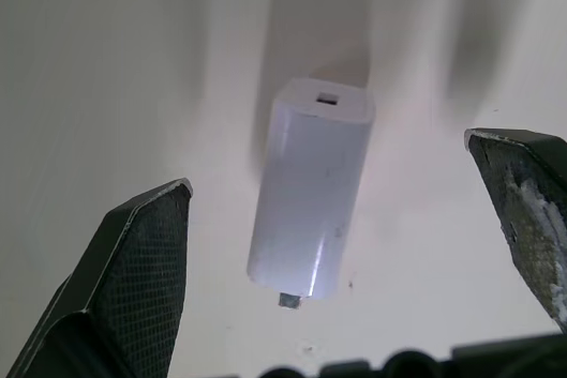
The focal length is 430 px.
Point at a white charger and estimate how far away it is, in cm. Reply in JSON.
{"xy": [311, 187], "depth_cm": 9.7}
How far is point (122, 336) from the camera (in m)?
0.067
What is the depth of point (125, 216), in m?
0.077
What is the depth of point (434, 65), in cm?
11.6
